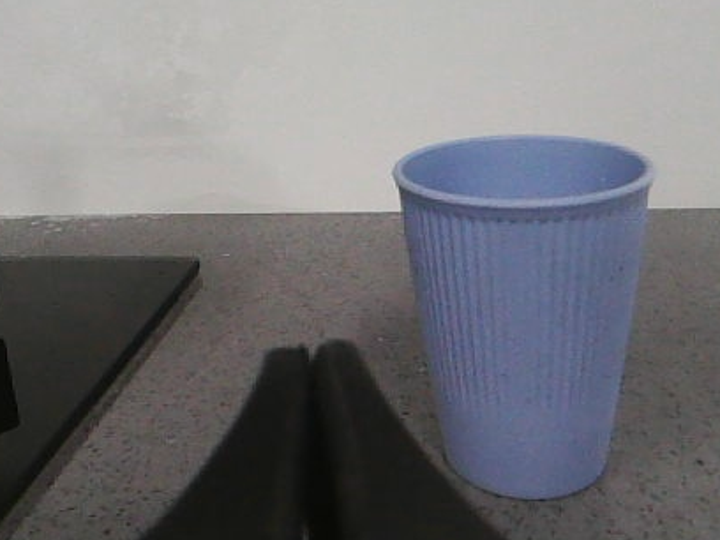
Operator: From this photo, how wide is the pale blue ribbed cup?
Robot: 0.065 m
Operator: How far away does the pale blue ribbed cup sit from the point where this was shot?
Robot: 0.256 m
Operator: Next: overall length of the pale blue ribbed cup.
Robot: 0.125 m
